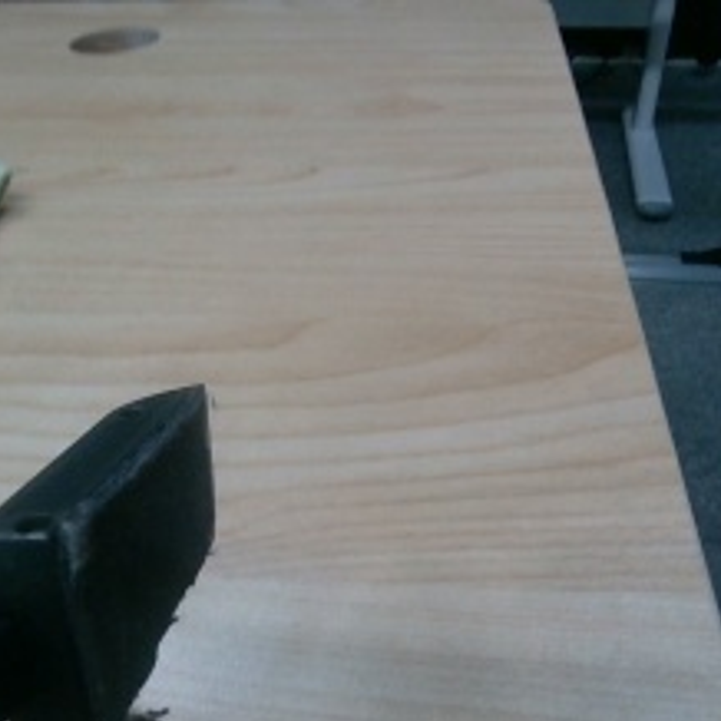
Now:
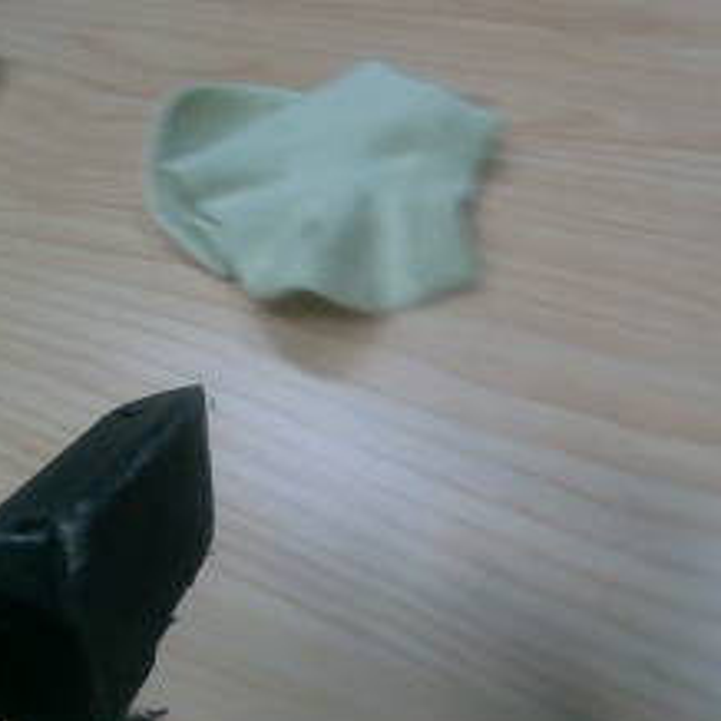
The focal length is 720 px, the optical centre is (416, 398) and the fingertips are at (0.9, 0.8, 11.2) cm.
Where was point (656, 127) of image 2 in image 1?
[160, 169]
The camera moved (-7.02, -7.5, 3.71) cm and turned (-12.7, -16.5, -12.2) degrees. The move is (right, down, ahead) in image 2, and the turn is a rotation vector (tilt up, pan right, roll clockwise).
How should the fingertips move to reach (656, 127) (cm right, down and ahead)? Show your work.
Same point in image 1: (160, 169)
Lens distortion: small
Without the rotation = (160, 169) rotated by (12.7, 16.5, 12.2) degrees = (435, -37)
Parallax in x = 435 - 656 = -221 px
Pixels from centre = 435 - 416 = 19 px
Depth = (focal length · move right - pixels from centre · move ahead) / parallax = (720 · (-7.02) - 19 · 3.71) / (-221) = (-5054.4 - 70.49) / (-221) = -5124.89 / (-221) = 23.2 cm
Right of the camera = (x - centre x) · depth / focal length = (656 - 416) · 23.2 / 720 = 7.7 cm
Down from the camera = (y - centre y) · depth / focal length = (127 - 398) · 23.2 / 720 = -8.7 cm
From the fingertips = (right, down, depth) - fingertips = (7.7, -8.7, 23.2) - (0.9, 0.8, 11.2) = (6.8, -9.5, 12.0) cm
Between the fingers? no
